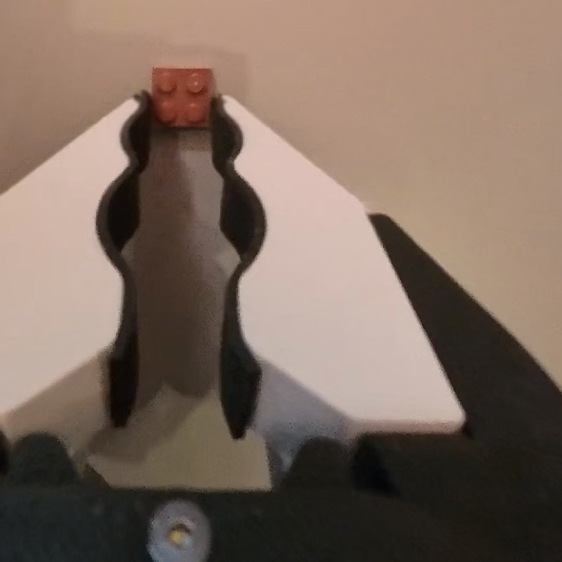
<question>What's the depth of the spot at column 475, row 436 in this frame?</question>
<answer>The depth is 7 centimetres.</answer>
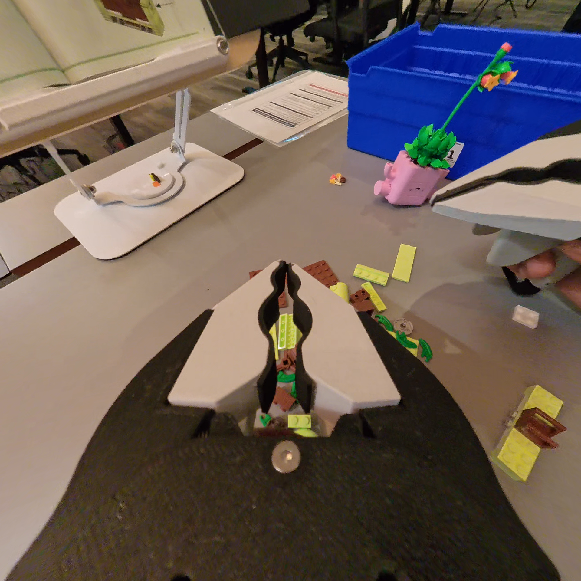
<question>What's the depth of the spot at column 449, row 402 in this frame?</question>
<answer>The depth is 6 centimetres.</answer>
